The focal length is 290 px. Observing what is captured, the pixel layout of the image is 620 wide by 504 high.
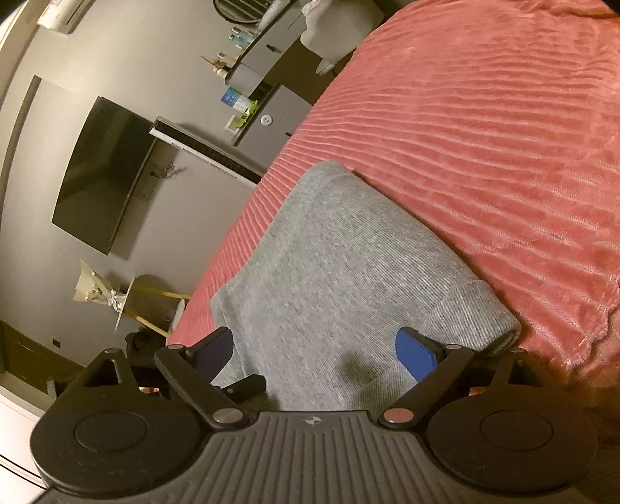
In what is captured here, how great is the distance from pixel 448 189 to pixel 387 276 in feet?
0.267

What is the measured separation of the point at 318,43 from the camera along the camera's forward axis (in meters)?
1.054

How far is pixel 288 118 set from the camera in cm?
134.7

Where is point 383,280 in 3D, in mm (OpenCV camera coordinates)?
(37, 12, 156)

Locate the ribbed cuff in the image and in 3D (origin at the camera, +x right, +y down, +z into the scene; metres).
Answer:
(471,316), at (0.064, 0.024, 0.104)

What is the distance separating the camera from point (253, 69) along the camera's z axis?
1193 millimetres

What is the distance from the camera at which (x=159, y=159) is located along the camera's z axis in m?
1.652

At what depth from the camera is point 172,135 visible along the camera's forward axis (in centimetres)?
137.1

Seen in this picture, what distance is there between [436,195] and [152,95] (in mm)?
1879

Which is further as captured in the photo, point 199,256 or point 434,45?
point 199,256

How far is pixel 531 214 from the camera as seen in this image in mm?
120

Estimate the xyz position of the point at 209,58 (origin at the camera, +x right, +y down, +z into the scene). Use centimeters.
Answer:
(-64.9, -121.8, 135.6)

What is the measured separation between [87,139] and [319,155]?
74.21 inches

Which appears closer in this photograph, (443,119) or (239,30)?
(443,119)

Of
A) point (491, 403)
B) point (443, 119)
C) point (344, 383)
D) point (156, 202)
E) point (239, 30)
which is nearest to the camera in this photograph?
point (491, 403)

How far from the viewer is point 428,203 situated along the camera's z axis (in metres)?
0.190

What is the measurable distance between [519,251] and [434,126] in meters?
0.146

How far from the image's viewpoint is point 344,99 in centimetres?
42.2
